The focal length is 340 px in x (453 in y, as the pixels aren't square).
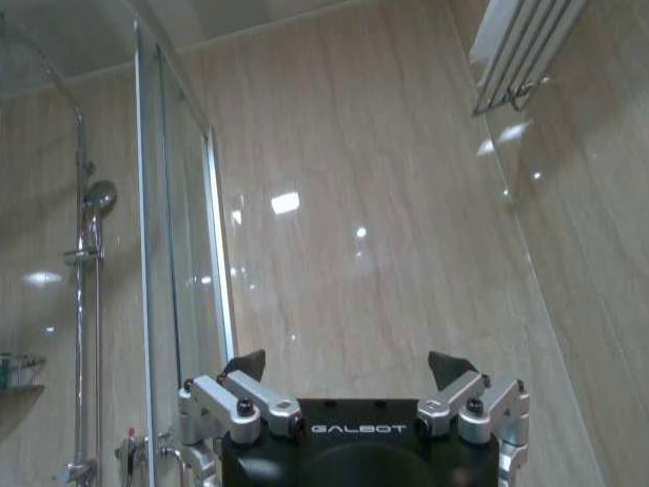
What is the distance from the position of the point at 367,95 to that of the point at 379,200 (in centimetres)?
32.1

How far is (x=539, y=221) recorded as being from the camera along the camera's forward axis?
3.327 ft

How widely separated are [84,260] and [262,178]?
0.621 metres

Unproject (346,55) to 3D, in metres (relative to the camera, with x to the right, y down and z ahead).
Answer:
(0.083, -0.544, 1.317)

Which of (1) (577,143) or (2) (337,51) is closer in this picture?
(1) (577,143)

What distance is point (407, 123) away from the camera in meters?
1.235

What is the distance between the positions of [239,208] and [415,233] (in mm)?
606

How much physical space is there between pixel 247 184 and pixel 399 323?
0.632 m

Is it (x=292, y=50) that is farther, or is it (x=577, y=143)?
(x=292, y=50)

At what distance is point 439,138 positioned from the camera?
47.79 inches

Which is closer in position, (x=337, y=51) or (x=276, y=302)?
(x=276, y=302)

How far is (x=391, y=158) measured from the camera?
1205 millimetres

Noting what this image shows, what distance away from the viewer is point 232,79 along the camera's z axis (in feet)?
4.330

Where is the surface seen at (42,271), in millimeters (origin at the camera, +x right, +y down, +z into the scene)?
(-951, 71, 1159)

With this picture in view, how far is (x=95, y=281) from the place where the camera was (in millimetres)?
1134

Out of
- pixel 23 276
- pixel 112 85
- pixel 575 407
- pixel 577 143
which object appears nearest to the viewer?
pixel 577 143

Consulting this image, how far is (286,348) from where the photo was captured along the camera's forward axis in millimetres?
1067

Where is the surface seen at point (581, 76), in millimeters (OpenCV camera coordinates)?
(597, -292, 784)

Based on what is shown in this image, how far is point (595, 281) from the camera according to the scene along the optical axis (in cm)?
83.4

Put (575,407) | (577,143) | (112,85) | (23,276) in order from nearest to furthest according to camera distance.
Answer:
(577,143) < (575,407) < (23,276) < (112,85)

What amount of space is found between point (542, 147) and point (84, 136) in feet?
5.115

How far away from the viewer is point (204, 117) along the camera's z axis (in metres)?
1.186

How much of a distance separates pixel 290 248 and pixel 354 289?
0.781 feet
